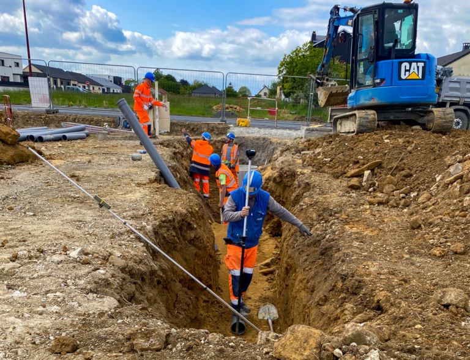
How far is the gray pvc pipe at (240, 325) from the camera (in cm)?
491.0
